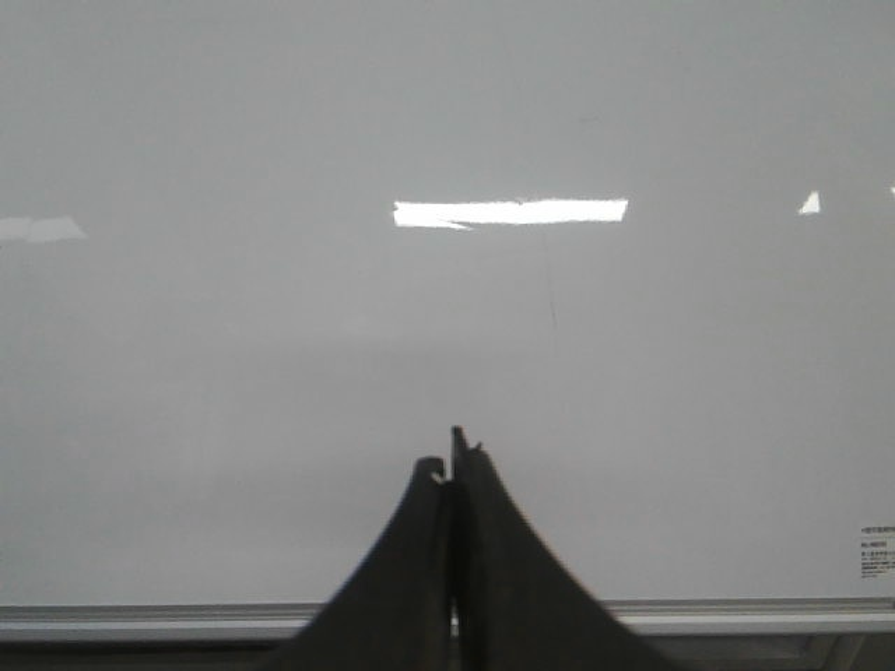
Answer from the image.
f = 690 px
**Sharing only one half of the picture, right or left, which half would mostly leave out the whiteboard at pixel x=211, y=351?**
right

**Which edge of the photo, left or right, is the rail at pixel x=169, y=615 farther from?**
right

